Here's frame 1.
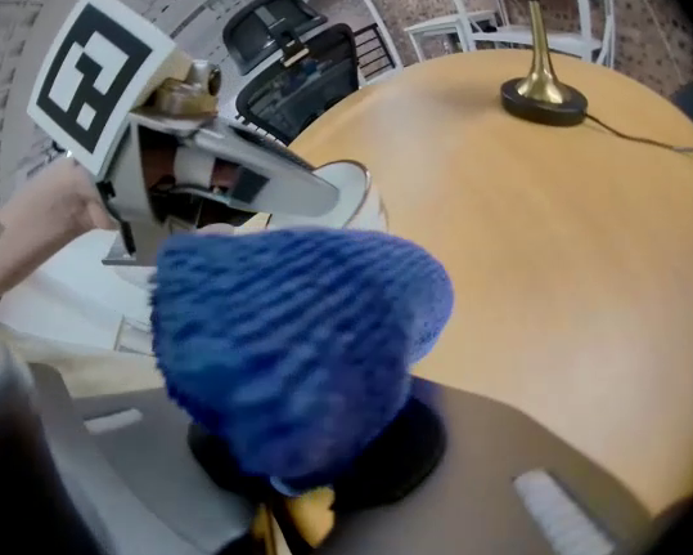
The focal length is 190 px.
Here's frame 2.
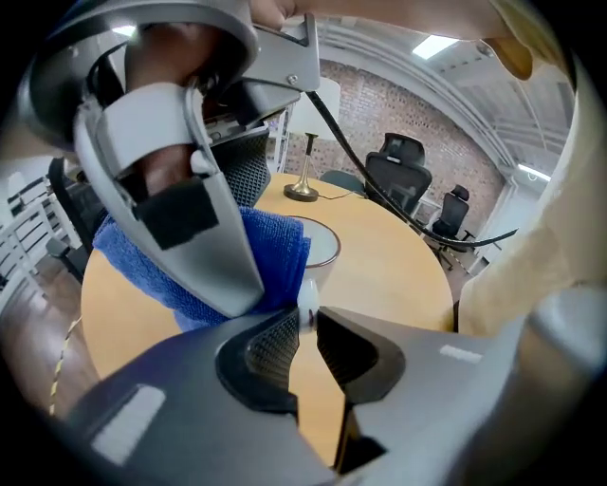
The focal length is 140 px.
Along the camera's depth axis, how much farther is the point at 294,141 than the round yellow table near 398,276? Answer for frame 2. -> 167.8 centimeters, approximately.
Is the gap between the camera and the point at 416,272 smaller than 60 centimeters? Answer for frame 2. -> Yes.
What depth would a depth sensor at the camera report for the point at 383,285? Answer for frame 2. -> Approximately 22.6 centimeters.
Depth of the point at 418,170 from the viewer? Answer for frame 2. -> Roughly 66.8 centimeters.
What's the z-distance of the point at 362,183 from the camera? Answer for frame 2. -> I'd estimate 112.4 centimeters.
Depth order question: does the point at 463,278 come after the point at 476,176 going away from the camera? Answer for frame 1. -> No.
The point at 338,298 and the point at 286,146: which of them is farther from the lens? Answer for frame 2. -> The point at 286,146 is further.
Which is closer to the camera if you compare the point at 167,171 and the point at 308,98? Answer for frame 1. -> That would be the point at 167,171.
